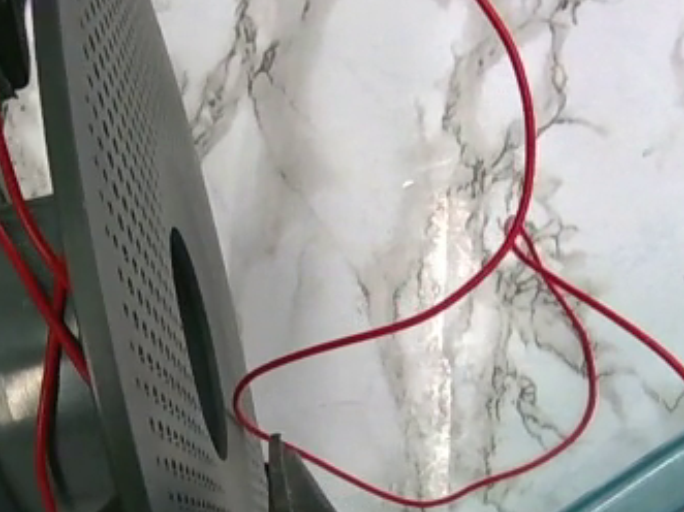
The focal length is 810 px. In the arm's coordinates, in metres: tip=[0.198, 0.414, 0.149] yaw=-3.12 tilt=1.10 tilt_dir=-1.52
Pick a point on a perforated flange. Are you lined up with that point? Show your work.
Perforated flange: at (158, 323)
Where the gripper would land if lowered vertically: (224, 470)
Offset right in the image ≈ -0.007 m
Offset up in the image ≈ 0.020 m
Image right, in the arm's axes = (cos(yaw), sin(yaw)) = (cos(-3.12), sin(-3.12)) = (-1.000, -0.022)
Image up, in the arm's axes = (-sin(yaw), cos(yaw)) = (0.022, -1.000)
Move = offset right * image right + offset up * image up = -0.007 * (-1.000, -0.022) + 0.020 * (0.022, -1.000) = (0.007, -0.020) m
Target = tip + move = (0.198, 0.414) + (0.007, -0.020) = (0.205, 0.394) m
Distance to move = sqrt(0.007^2 + (-0.020)^2) = 0.021 m
Lined up (within 0.02 m)? 0.021 >= 0.02, so no
